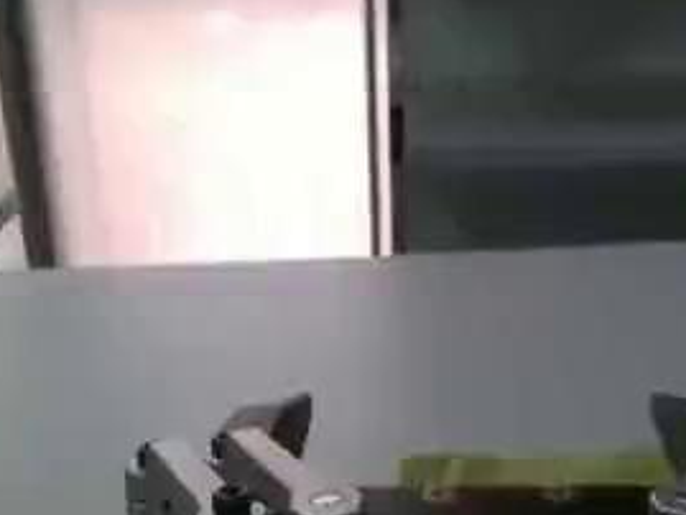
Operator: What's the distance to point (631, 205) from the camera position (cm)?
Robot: The camera sees point (631, 205) at a depth of 151.0 cm.
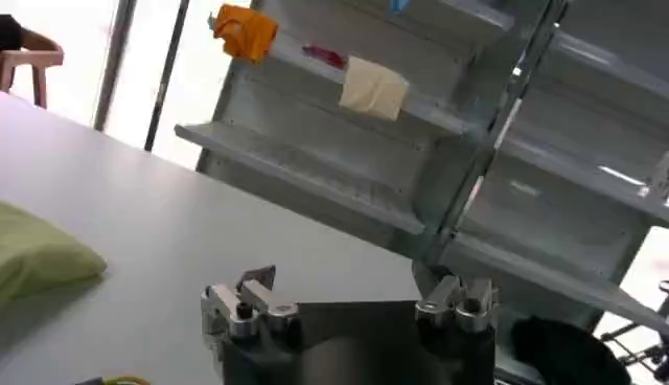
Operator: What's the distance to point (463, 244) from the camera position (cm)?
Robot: The camera sees point (463, 244) at a depth of 117.6 cm.
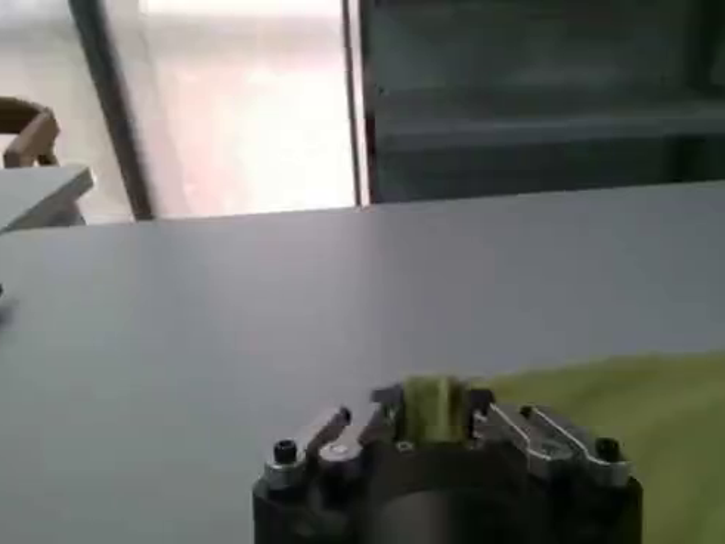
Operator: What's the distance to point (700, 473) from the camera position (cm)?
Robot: The camera sees point (700, 473) at a depth of 17.7 cm.
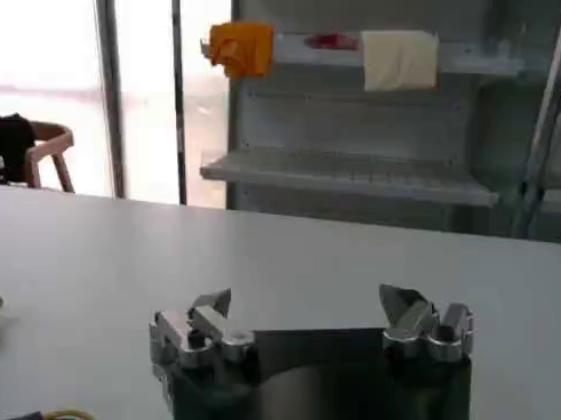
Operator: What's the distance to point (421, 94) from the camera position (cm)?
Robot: The camera sees point (421, 94) at a depth of 135.4 cm.
